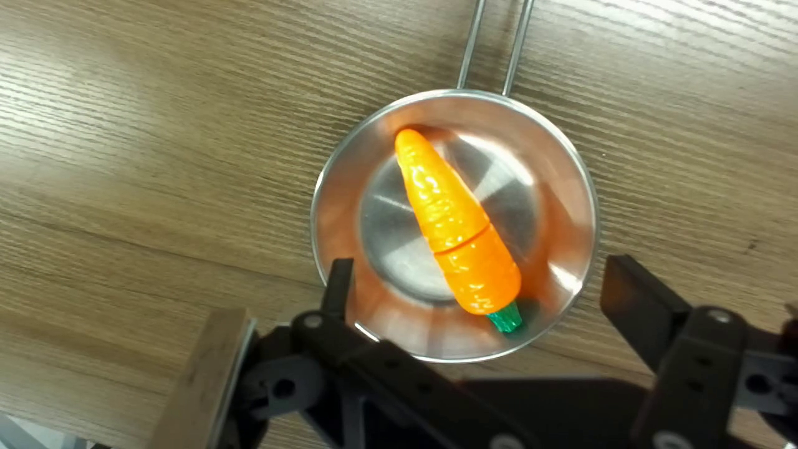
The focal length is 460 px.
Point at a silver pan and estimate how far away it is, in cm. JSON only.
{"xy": [514, 156], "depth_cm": 23.2}
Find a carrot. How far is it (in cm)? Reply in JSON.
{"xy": [477, 265], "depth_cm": 21.6}
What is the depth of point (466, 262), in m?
0.216
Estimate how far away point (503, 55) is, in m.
0.226
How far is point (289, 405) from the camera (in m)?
0.114
